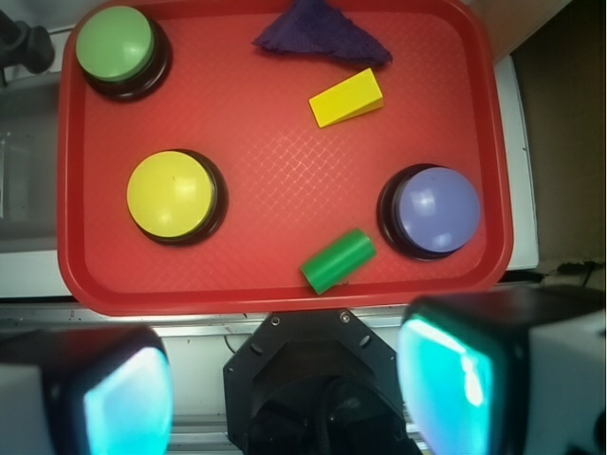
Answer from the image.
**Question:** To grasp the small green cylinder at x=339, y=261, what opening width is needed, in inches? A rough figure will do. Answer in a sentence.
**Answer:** To grasp the small green cylinder at x=339, y=261, the gripper must open about 1 in.

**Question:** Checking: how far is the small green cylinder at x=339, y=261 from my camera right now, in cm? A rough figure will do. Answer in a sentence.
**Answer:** Along the camera's viewing axis, the small green cylinder at x=339, y=261 is 25 cm out.

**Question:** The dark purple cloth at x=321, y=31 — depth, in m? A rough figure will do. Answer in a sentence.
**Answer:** Along the camera's viewing axis, the dark purple cloth at x=321, y=31 is 0.27 m out.

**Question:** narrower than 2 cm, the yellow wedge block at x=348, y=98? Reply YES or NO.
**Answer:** NO

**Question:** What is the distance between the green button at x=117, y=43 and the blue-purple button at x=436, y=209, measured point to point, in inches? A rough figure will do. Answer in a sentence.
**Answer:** Going straight from the green button at x=117, y=43 to the blue-purple button at x=436, y=209 covers 12 in.

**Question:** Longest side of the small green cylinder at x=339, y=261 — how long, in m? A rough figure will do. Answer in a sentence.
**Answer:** The overall length of the small green cylinder at x=339, y=261 works out to 0.06 m.

